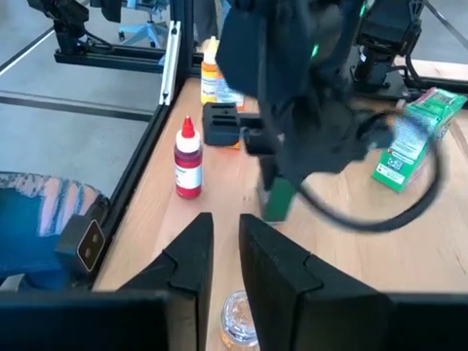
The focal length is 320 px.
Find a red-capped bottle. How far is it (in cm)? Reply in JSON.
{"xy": [188, 162], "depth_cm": 37.6}
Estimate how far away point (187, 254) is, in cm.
7.4
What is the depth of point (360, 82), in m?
0.59
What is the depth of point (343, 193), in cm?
43.3
